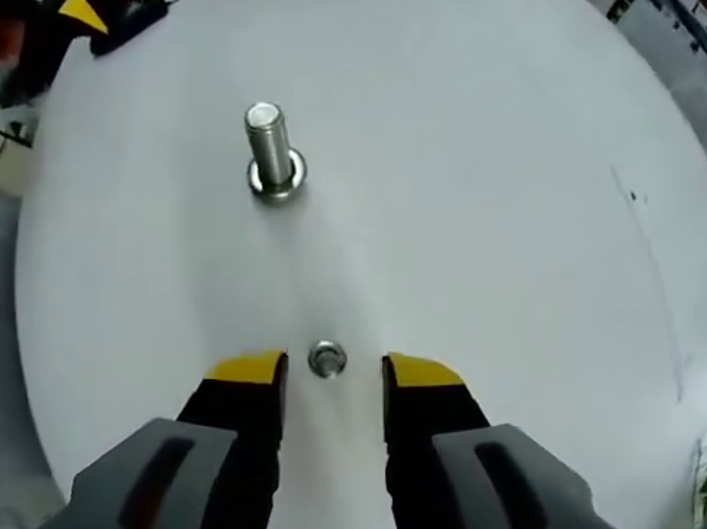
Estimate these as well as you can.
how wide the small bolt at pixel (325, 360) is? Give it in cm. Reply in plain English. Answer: The small bolt at pixel (325, 360) is approximately 2.1 cm in width.
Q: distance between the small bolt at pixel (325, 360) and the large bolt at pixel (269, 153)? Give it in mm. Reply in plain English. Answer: Measured point to point, the small bolt at pixel (325, 360) and the large bolt at pixel (269, 153) are 112 mm apart.
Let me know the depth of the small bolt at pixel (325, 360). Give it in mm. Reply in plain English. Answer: The distance between the lens and the small bolt at pixel (325, 360) is 156 mm.
